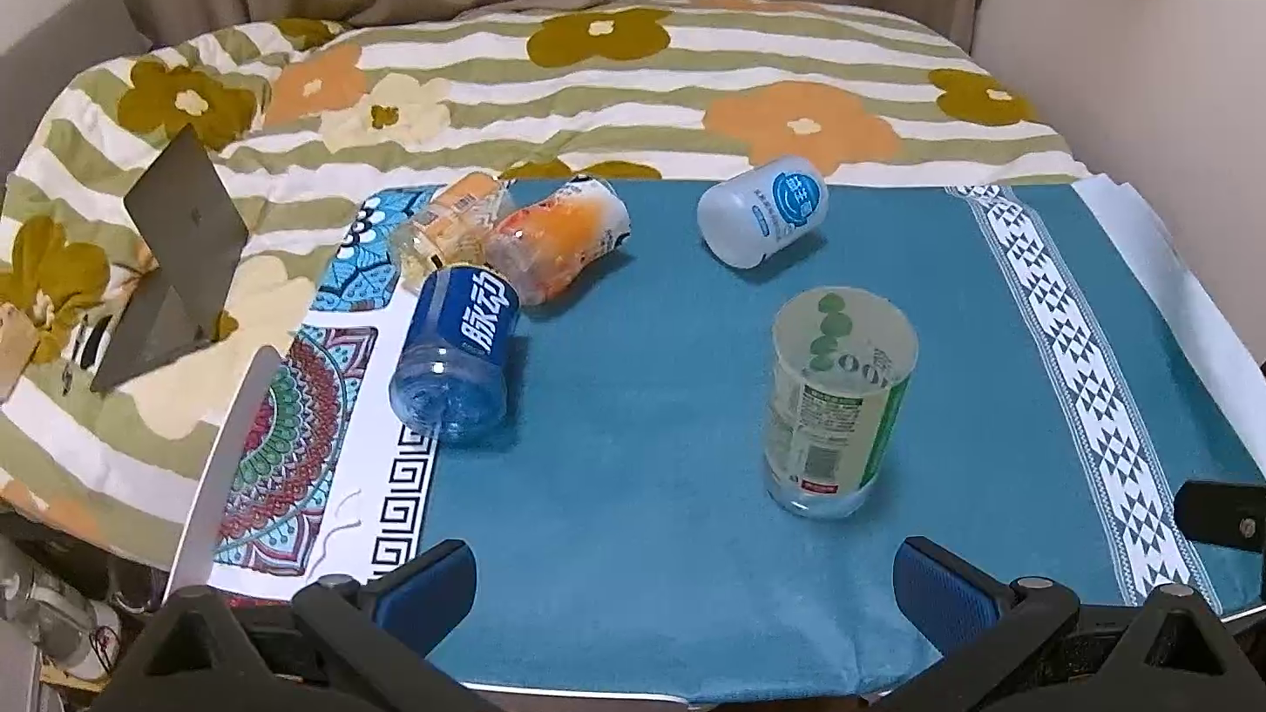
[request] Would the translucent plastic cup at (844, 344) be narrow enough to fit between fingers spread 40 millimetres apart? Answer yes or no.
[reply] No.
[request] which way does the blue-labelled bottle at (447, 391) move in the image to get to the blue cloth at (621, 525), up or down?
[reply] down
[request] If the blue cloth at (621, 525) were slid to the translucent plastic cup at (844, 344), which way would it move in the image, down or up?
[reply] up
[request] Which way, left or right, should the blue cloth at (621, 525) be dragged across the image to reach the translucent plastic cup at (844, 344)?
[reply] right
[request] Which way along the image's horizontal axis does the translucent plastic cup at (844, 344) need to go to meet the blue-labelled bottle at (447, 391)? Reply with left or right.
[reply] left
